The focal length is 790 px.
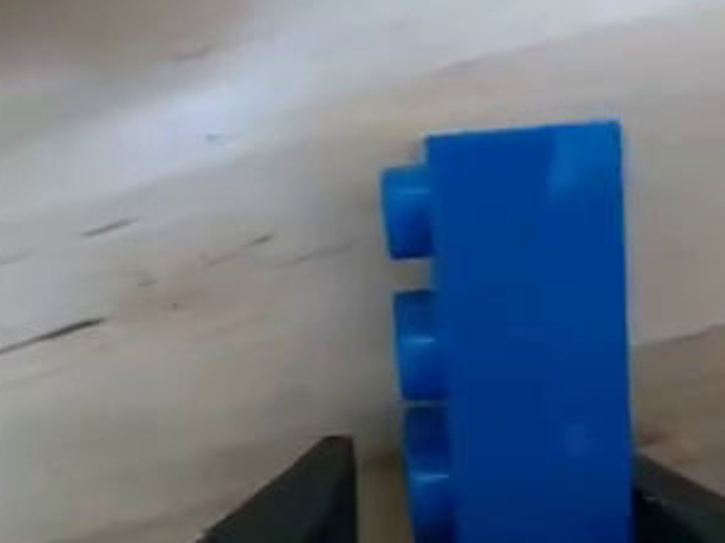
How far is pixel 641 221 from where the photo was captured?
11.0 centimetres

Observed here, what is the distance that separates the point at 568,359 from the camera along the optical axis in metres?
0.08

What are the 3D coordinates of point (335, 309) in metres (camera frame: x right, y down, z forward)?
(-0.004, 0.006, 0.113)

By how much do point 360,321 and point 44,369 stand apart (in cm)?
4.6

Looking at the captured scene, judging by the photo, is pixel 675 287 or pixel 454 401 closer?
pixel 454 401

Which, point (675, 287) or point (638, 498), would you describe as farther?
point (675, 287)

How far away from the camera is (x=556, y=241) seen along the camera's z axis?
3.18 inches

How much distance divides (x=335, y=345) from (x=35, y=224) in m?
0.04

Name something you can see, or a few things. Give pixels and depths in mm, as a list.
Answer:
- blue brick (524, 403): 83 mm

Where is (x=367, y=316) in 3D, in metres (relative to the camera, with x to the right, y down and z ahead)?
(0.001, 0.007, 0.113)

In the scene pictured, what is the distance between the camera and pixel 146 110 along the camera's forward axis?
0.359 ft

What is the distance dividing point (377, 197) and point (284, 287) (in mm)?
18

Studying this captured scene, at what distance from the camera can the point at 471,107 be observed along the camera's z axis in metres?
0.11

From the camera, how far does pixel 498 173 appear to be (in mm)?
80

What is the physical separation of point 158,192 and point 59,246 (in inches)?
0.63

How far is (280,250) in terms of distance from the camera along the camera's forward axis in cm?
11.2

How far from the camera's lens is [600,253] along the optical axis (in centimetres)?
8.1
